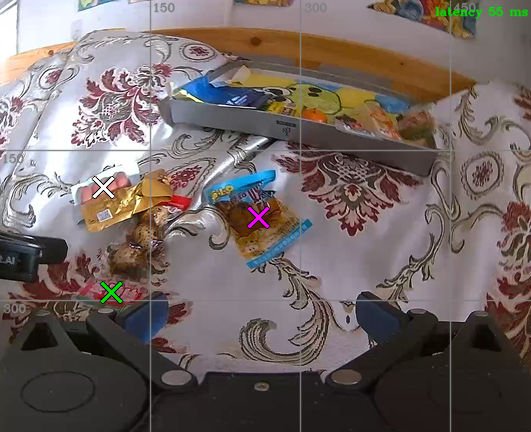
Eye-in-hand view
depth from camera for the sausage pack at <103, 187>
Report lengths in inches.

11.5 in

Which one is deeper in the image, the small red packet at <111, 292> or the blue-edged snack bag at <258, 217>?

The blue-edged snack bag

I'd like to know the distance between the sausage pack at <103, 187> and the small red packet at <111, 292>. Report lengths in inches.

5.4 in

